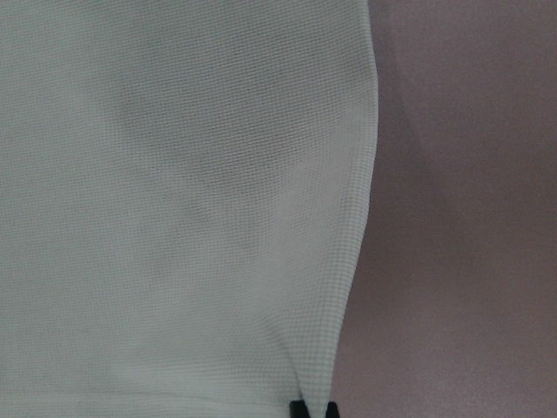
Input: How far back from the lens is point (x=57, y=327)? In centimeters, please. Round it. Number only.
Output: 24
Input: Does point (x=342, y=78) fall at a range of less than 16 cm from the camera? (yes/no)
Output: No
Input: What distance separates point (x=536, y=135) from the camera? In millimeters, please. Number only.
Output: 211
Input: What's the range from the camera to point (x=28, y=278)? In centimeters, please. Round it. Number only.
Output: 25
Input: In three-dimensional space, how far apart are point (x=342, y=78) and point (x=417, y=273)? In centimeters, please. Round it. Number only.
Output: 11
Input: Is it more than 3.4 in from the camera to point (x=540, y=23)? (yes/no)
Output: Yes
